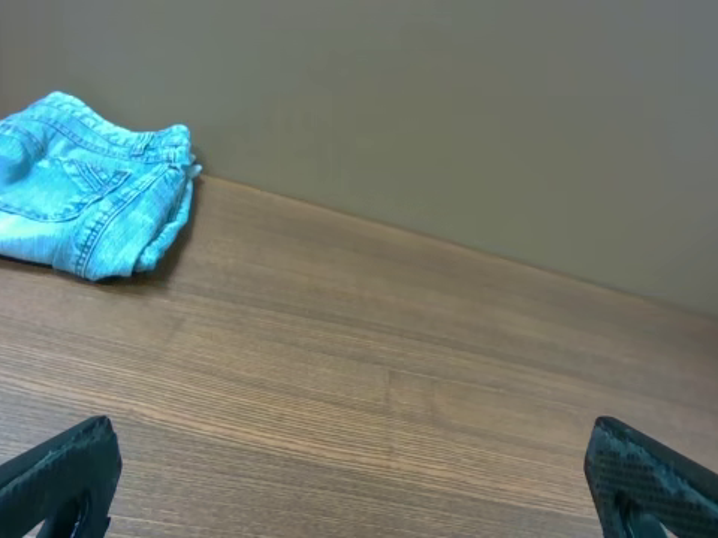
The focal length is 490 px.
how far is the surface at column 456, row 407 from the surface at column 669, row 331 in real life 401 millimetres
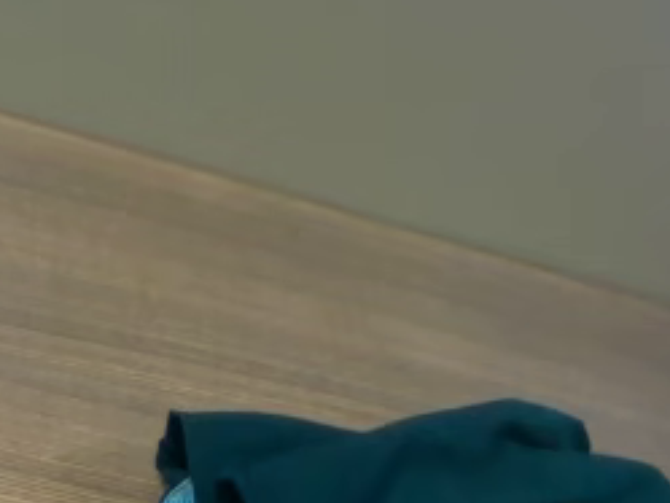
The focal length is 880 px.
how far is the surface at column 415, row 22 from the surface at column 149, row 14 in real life 173 millimetres
